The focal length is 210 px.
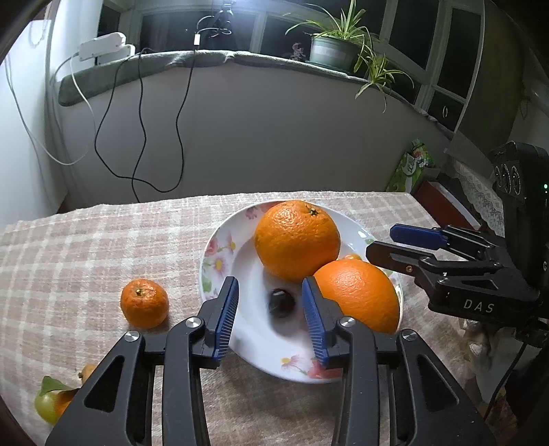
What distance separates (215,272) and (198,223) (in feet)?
0.294

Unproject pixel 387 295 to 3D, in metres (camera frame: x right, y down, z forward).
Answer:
(0.070, 0.041, 0.107)

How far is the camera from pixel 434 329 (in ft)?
0.535

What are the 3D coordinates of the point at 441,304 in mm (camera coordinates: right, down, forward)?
(95, 43, 83)

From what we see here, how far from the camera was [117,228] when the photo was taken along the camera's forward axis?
19.6 cm

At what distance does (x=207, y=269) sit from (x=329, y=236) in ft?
0.317

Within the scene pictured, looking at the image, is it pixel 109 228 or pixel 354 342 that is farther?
pixel 109 228

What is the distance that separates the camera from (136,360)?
2.10 inches

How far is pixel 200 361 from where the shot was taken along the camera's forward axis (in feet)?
0.215

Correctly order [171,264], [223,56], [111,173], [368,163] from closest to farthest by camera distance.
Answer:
[171,264] → [223,56] → [111,173] → [368,163]

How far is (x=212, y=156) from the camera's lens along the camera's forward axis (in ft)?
1.668

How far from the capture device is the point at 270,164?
0.581 meters

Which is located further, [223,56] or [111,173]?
[111,173]

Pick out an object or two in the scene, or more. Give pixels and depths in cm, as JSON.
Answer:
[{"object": "dark plum", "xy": [281, 303], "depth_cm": 15.3}, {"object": "plate", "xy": [220, 247], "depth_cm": 17.1}]

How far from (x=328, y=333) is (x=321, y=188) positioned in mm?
684

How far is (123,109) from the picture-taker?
0.322 m

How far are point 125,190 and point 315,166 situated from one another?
1.836ft

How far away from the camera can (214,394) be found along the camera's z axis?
0.360ft
